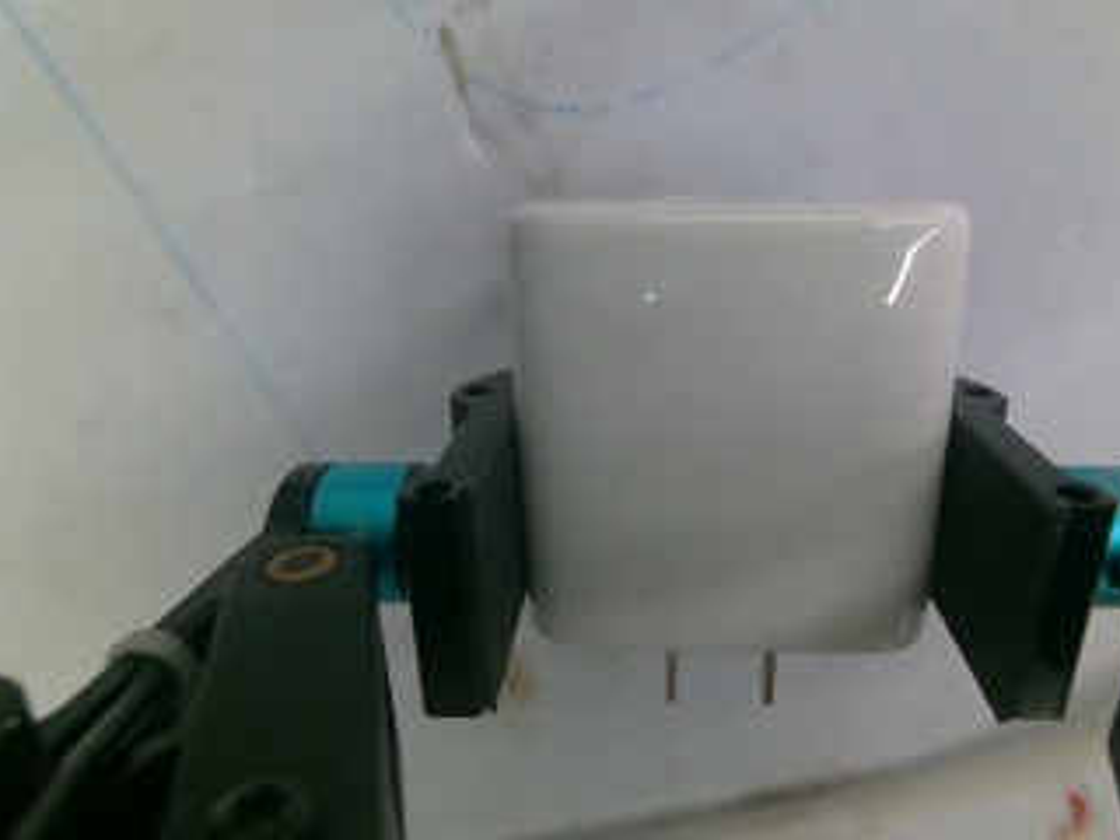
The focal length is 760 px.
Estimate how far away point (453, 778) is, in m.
0.151
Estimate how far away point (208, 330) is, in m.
0.128
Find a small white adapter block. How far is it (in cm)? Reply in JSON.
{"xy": [740, 327], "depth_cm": 8.1}
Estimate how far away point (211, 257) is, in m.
0.125
